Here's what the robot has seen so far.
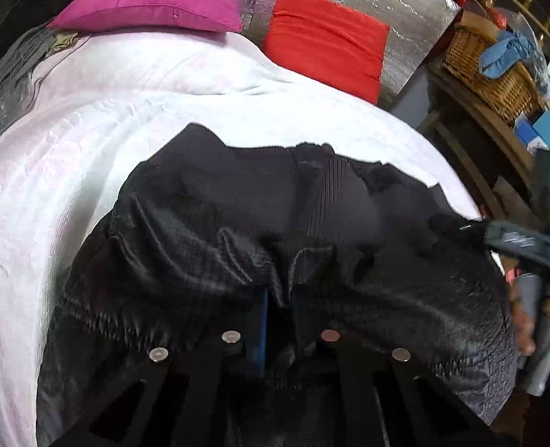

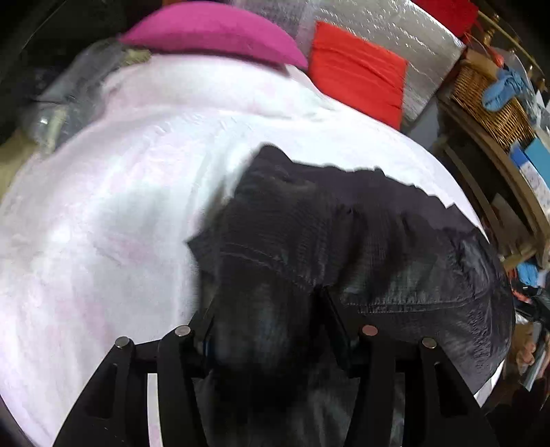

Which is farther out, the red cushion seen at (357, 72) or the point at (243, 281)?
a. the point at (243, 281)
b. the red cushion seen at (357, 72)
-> b
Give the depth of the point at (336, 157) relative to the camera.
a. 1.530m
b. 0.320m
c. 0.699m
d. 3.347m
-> b
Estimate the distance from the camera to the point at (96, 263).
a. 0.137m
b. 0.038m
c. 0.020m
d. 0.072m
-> a
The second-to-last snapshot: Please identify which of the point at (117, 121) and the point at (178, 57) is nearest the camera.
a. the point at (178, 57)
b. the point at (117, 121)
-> b
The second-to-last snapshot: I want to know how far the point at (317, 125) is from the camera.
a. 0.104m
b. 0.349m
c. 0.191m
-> b
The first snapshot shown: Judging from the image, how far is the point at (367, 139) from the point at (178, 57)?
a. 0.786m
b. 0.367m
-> b
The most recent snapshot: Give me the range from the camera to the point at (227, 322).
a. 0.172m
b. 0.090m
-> b
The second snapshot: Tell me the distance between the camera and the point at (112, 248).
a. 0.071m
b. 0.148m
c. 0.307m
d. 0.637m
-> b
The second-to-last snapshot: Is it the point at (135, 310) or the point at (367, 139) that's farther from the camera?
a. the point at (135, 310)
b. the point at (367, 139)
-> b
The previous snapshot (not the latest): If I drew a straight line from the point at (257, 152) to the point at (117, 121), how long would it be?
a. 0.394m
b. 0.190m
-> b
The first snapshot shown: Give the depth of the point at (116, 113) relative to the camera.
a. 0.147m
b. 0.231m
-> b
